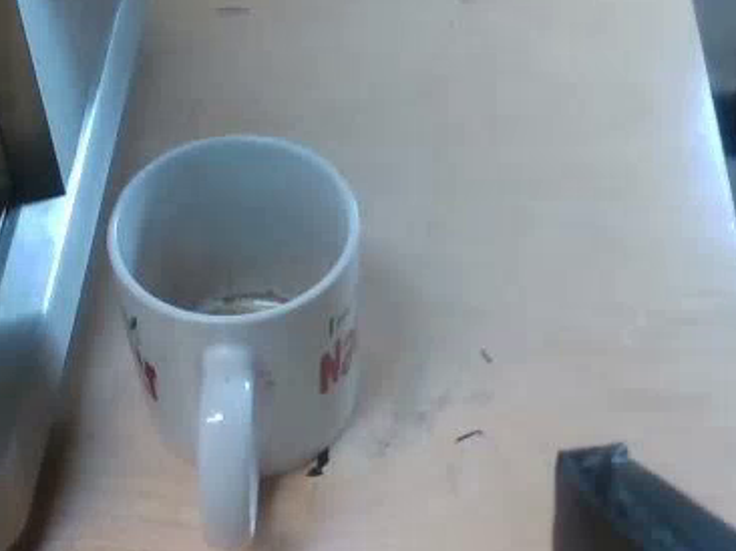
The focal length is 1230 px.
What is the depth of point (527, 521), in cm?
42.5
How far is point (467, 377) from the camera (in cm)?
46.4
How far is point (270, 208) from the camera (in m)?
0.430
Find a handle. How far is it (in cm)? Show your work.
Location: (224, 447)
Endpoints: (198, 448), (256, 448)
Apparent size = 256 − 198 = 58 px
Physical size ≈ 1.8 cm
Depth = focal length × physical size ÷ apparent size = 1230 × 1.8 ÷ 58 = 38.2 cm
